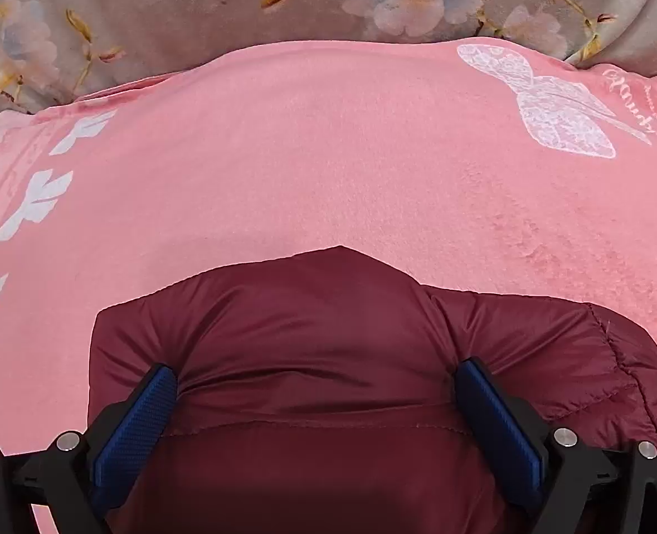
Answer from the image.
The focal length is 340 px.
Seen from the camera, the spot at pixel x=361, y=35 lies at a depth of 416 mm.
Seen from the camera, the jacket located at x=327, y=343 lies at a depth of 103 mm.
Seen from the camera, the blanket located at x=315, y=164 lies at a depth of 250 mm.
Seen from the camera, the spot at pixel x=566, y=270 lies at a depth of 164 mm.
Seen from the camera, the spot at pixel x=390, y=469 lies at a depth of 85 mm.
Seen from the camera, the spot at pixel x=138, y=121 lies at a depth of 346 mm.
